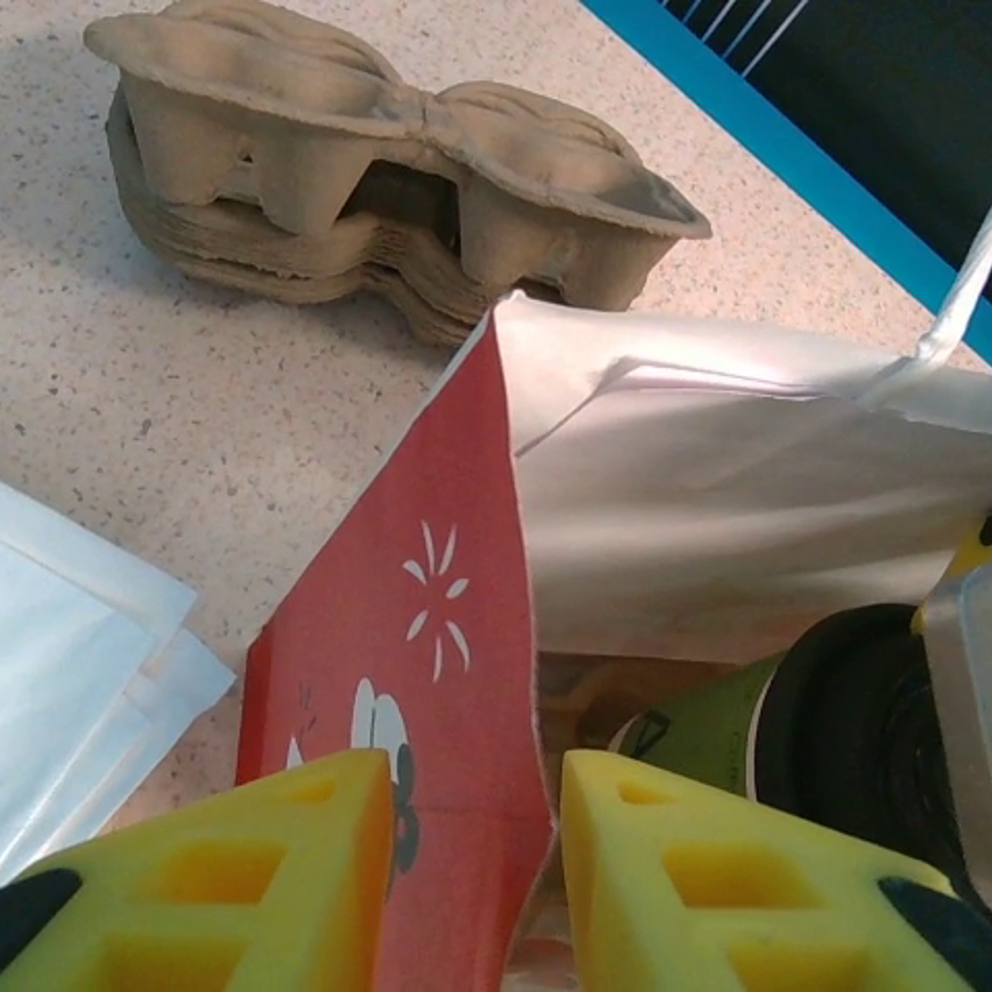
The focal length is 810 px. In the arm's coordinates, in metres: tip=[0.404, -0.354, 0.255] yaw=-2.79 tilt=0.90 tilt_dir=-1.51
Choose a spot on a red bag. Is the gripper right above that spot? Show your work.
Red bag: pixel (404, 621)
Going straight down, the gripper lands at: (475, 790)
Gap right in the image ~ -0.004 m
Gap up in the image ~ 0.024 m
Image right, in the arm's axes = (cos(yaw), sin(yaw)) = (cos(-2.79), sin(-2.79)) = (-0.939, -0.344)
Image up, in the arm's axes = (-sin(yaw), cos(yaw)) = (0.344, -0.939)
Move = gap right * image right + gap up * image up = -0.004 * (-0.939, -0.344) + 0.024 * (0.344, -0.939) = (0.012, -0.021) m
Goal = tip + move = (0.404, -0.354) + (0.012, -0.021) = (0.416, -0.375) m
Length of the move = sqrt(0.012**2 + (-0.021)**2) = 0.024 m
Lined up (within 0.02 m)? 0.024 >= 0.02, so no
